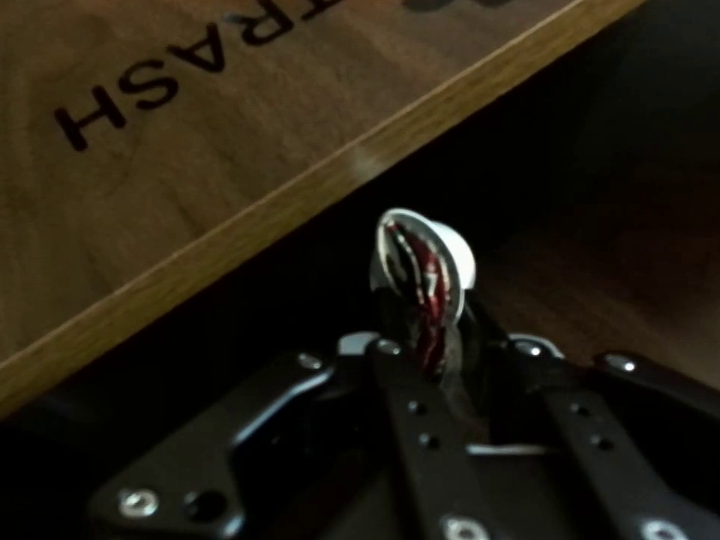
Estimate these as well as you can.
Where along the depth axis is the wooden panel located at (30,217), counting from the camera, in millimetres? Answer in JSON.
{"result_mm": 126}
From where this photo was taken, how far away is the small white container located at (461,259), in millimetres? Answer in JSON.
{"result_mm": 154}
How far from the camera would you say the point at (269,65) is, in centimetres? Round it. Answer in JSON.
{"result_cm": 14}
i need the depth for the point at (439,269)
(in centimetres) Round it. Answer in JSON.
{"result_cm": 15}
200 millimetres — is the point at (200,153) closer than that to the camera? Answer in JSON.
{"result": true}
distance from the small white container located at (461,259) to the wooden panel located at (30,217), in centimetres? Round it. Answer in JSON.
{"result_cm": 11}
